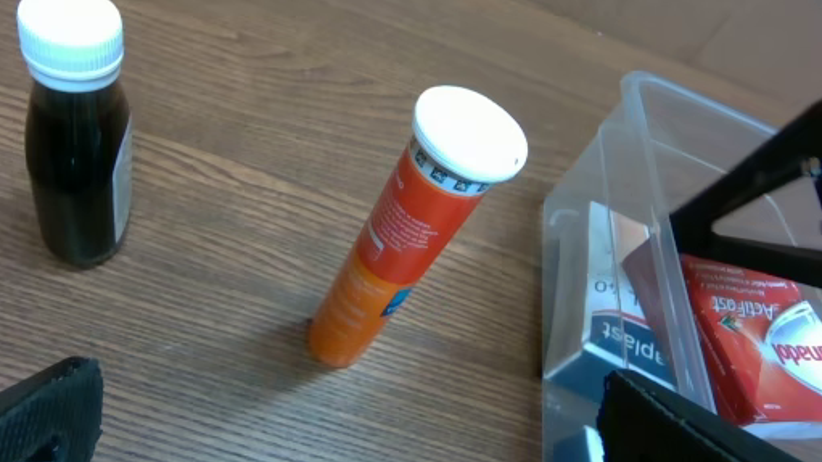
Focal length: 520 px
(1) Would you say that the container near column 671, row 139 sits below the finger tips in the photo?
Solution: nope
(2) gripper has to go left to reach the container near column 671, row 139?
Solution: nope
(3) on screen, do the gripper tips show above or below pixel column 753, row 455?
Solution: above
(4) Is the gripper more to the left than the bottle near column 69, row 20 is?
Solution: nope
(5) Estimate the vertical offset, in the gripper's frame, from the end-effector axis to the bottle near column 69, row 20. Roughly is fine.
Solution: up 0.05 m
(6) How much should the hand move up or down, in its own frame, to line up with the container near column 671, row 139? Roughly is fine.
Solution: down 0.03 m
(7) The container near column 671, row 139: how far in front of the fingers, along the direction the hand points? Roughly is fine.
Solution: 0.22 m
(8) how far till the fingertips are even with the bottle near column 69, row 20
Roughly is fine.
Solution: 0.10 m
